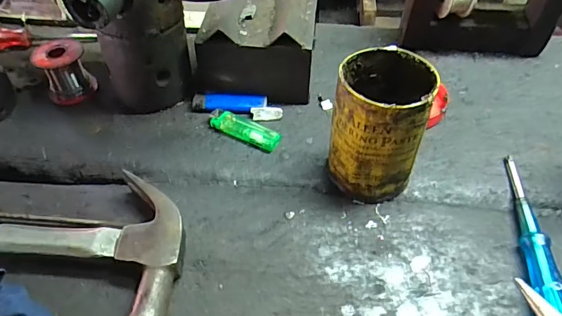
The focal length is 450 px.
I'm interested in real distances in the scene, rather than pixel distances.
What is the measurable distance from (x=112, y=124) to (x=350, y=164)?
10.27 inches

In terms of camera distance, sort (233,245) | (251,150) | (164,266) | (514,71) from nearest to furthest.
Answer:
(164,266)
(233,245)
(251,150)
(514,71)

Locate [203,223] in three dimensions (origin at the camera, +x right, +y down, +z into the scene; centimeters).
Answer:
(-6.8, 5.7, 38.8)

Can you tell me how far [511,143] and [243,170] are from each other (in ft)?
0.88

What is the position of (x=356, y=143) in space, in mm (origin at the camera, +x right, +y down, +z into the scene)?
(60, -12, 356)

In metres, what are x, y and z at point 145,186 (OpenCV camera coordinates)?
(-0.116, 0.024, 0.377)

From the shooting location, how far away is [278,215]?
39.2 cm

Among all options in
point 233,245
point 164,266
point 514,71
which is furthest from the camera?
point 514,71

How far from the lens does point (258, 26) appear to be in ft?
1.53

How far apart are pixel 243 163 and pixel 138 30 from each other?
16.0 cm

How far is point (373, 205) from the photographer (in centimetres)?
40.1

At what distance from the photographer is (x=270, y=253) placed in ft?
1.21

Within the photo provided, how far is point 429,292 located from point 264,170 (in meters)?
0.18

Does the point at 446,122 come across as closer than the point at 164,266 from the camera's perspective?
No

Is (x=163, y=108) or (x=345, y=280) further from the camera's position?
(x=163, y=108)

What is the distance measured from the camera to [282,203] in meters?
0.40

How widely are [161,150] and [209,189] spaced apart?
0.07 metres

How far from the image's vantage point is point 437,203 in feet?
1.33

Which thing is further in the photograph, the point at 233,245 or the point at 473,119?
the point at 473,119

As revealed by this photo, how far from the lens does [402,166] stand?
375 millimetres

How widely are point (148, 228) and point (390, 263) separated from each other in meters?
0.20

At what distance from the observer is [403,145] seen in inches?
13.82

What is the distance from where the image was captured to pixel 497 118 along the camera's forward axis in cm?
47.8
